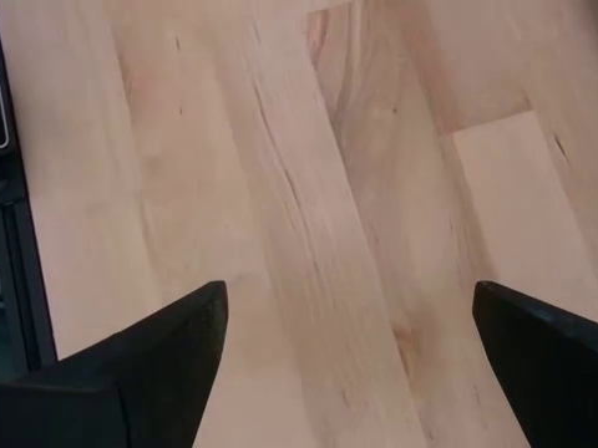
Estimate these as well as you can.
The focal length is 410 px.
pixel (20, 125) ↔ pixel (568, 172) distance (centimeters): 26.3
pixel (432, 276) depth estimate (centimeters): 17.6
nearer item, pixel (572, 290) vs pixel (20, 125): pixel (572, 290)
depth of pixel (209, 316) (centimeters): 9.2
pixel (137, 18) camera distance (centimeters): 20.8
